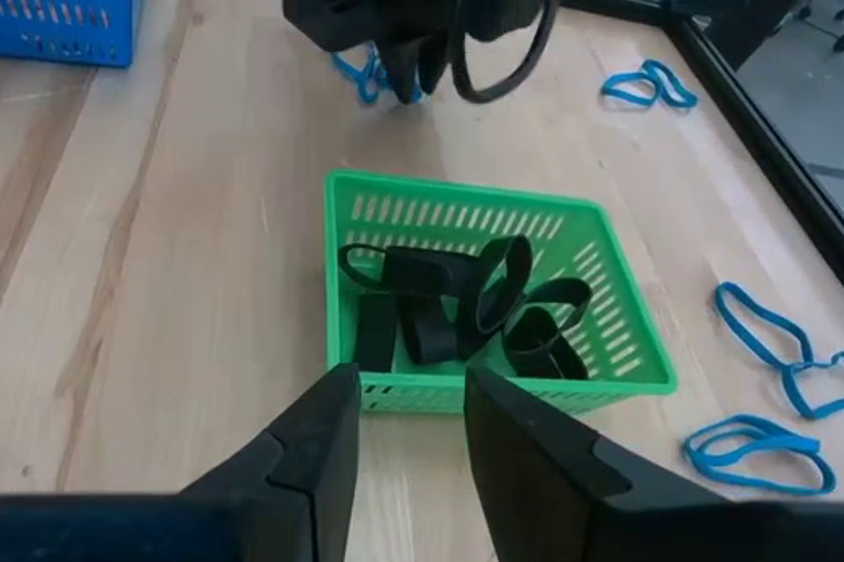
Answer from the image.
depth reading for the green basket located at (384, 209) = 26.9 cm
the blue basket located at (67, 31) offset above or below gripper aim (wrist camera) = up: 9.5 cm
gripper advance to level with the blue basket located at (67, 31) = 25.8 cm
lateral correction for the blue basket located at (67, 31) = left
